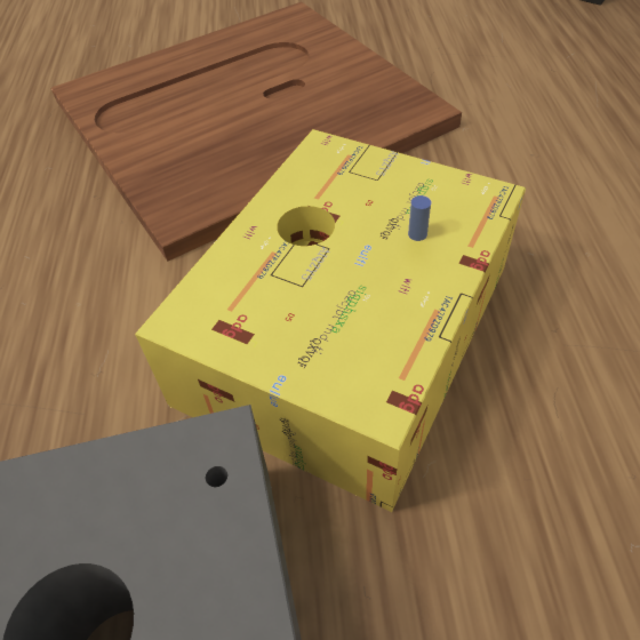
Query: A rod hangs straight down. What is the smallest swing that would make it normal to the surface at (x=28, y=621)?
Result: about 90°
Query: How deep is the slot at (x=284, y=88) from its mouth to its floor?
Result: about 4 millimetres
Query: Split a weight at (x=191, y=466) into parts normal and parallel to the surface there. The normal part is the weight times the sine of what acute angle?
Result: about 90°
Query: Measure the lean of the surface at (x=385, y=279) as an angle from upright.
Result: about 90°
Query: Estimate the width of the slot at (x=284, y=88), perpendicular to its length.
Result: about 12 millimetres
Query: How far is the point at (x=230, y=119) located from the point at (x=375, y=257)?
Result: about 179 millimetres
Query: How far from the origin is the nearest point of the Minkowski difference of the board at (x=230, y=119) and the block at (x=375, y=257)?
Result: about 12 millimetres
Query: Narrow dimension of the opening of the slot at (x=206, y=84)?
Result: about 39 millimetres
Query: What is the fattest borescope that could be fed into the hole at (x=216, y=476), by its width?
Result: about 7 millimetres
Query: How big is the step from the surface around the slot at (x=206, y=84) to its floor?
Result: about 4 millimetres
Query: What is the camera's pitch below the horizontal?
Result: about 52°
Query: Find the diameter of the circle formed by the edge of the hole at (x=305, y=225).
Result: about 24 millimetres
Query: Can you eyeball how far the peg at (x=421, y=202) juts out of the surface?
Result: about 17 millimetres
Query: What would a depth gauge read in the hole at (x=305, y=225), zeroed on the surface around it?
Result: about 20 millimetres
